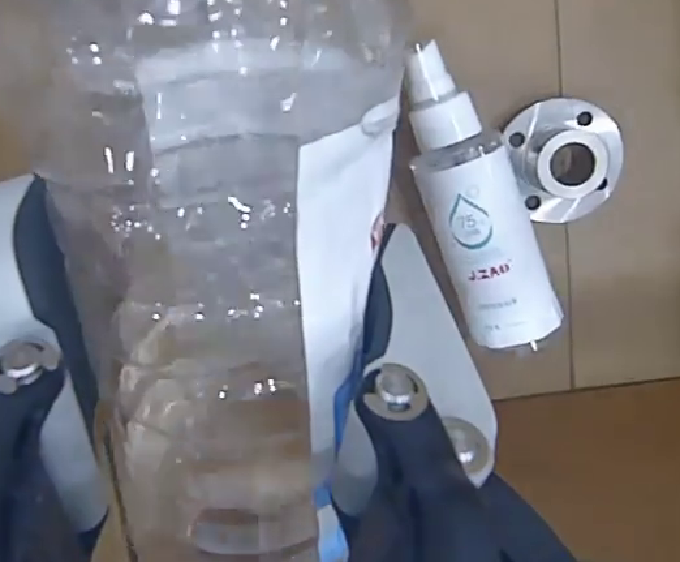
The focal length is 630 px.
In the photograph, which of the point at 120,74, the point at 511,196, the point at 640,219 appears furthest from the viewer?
the point at 640,219

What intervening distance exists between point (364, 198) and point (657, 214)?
0.263 m

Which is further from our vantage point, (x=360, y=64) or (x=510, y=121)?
(x=510, y=121)

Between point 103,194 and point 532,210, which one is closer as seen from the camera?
point 103,194

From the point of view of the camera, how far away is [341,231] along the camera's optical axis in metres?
0.098

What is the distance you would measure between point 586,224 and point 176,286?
26.3 cm

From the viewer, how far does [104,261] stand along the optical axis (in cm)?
9.3

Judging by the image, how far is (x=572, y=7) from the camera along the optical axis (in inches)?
11.56

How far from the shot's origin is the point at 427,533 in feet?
0.254

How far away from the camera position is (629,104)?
307 millimetres

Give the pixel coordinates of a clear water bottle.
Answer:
(199, 133)

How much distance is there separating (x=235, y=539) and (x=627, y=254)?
25.7 centimetres

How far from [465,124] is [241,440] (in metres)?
0.186

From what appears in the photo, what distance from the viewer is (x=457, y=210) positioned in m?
0.264

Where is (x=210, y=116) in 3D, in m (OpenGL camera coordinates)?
(-0.017, 0.022, -0.081)

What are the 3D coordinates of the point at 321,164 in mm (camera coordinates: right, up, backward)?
(-3, 17, -91)

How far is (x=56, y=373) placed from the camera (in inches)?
3.42

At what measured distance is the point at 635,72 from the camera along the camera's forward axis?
30.4cm
